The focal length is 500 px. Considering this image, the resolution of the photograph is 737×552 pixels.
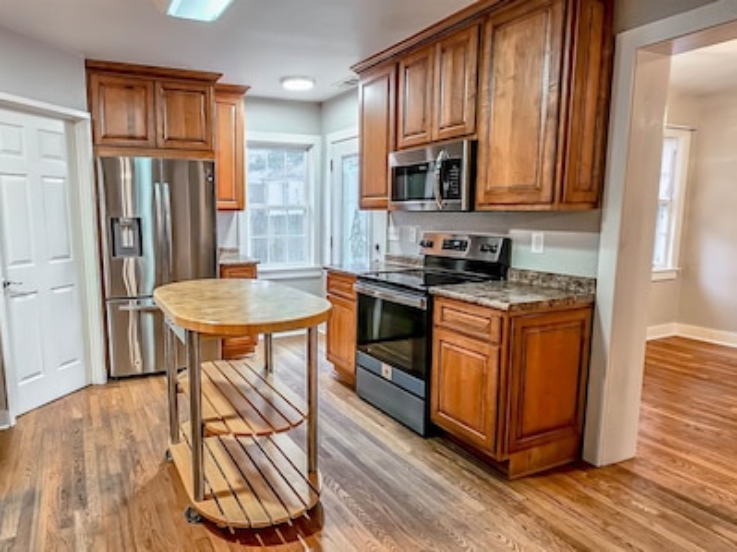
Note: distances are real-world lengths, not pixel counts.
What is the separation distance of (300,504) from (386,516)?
39 centimetres

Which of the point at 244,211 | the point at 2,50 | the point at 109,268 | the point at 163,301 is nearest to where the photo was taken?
the point at 163,301

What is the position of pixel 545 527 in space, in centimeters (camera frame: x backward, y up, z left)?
(-224, -105, -72)

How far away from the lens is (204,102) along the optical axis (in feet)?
12.6

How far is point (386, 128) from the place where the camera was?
3.60 m

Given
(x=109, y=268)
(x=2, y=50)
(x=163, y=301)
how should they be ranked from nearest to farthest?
1. (x=163, y=301)
2. (x=2, y=50)
3. (x=109, y=268)

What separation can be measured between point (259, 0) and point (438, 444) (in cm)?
260

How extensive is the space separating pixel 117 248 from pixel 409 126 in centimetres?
227

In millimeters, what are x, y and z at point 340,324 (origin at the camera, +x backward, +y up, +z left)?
(-3723, -358, 227)

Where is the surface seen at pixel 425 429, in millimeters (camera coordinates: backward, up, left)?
(-2972, -887, -309)

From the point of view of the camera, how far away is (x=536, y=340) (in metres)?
2.55

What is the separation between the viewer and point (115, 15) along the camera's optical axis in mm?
2571

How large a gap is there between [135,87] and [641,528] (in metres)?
3.95

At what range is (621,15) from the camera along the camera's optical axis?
251 centimetres

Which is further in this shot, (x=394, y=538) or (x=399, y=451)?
(x=399, y=451)

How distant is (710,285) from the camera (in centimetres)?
540

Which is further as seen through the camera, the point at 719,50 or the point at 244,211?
the point at 244,211

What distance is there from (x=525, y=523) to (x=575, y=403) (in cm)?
75

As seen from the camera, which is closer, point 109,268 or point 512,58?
point 512,58

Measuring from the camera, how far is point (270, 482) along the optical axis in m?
2.28

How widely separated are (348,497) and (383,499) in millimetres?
162

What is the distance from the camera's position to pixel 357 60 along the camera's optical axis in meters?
3.67

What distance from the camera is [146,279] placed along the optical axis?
3.63 m
